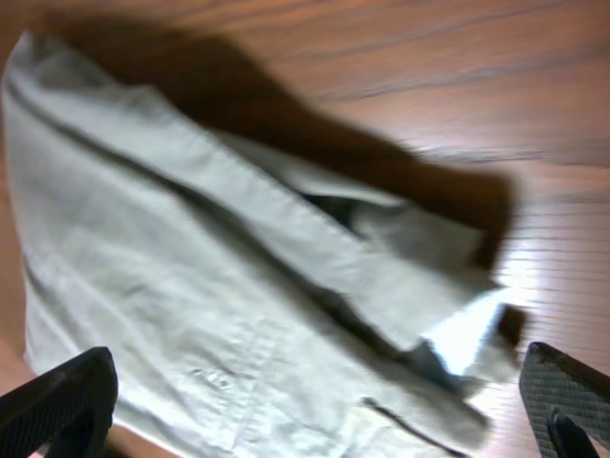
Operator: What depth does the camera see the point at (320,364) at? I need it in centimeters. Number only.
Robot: 19.9
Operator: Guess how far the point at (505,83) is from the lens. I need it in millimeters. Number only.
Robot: 135
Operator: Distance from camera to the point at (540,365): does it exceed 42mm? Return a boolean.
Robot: true
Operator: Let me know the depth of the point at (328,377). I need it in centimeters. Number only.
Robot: 20.2
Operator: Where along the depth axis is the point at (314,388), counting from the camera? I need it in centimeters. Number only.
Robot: 22.0
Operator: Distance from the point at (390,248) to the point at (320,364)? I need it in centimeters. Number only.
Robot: 7.8
